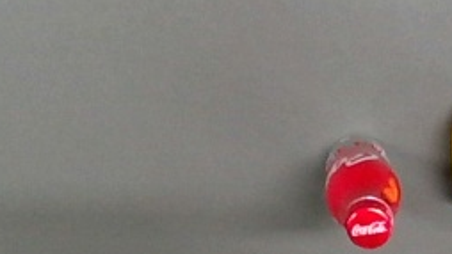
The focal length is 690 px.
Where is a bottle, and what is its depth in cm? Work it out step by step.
Pixel: (362, 182)
Edge pixels: (326, 193), (401, 193)
Span in pixels = 401 - 326 = 75 px
Physical span ≈ 4.9 cm
Depth = focal length · physical span / span in pixels = 690 · 4.9 / 75 = 45.1 cm
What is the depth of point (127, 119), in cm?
57.5
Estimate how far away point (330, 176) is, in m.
0.476
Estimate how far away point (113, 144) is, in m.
0.578
